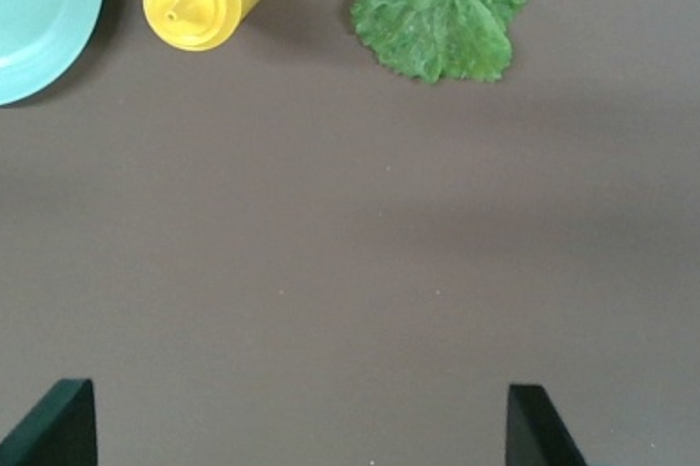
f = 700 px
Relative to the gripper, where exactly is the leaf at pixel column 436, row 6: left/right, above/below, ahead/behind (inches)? 2.6 in right, 4.5 in up and 12.3 in forward to get there.
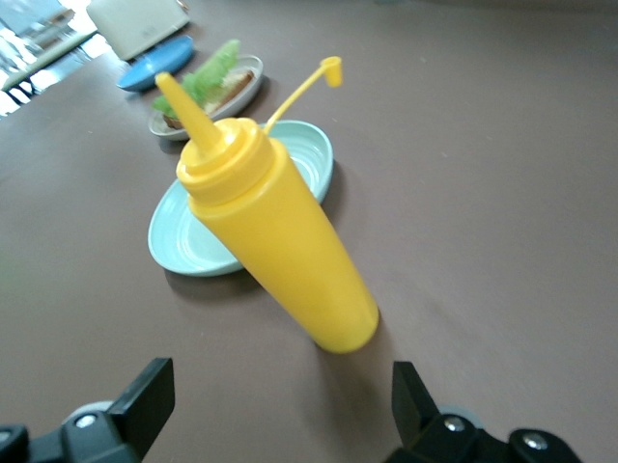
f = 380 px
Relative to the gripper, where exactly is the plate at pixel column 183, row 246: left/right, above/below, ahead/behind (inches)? 4.3 in left, 1.0 in up and 7.9 in forward to get there.
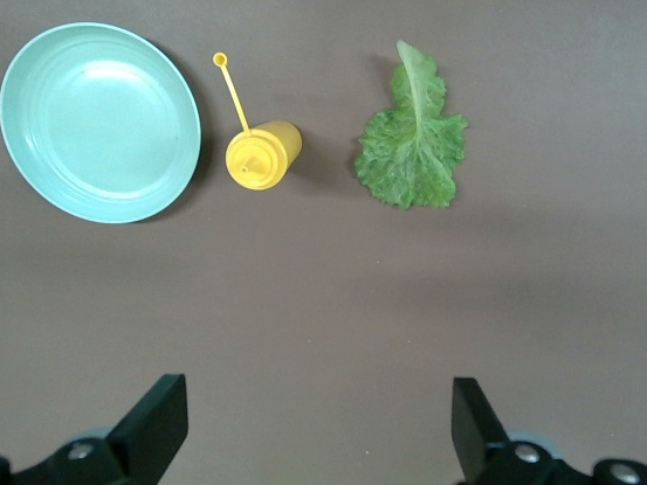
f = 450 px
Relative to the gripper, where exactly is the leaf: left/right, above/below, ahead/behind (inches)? 2.8 in right, 3.6 in up and 12.6 in forward to get there.
